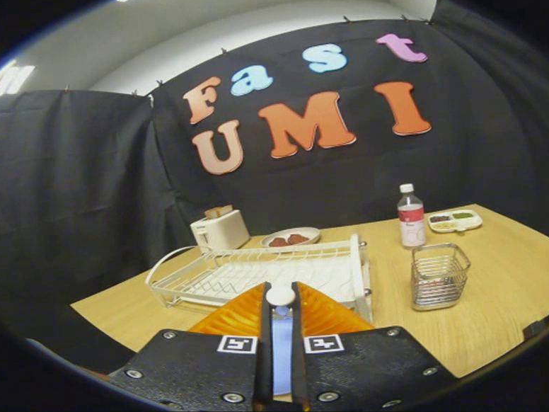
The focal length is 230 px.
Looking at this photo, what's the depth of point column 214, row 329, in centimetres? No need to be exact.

~9 centimetres

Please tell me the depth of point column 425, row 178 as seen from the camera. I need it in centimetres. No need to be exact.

~75 centimetres

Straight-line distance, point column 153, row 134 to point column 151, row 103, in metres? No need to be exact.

~0.31 metres

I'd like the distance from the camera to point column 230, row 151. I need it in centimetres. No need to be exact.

~105 centimetres

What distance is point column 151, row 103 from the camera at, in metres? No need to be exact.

~1.24 metres

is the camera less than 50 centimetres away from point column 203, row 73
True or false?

false

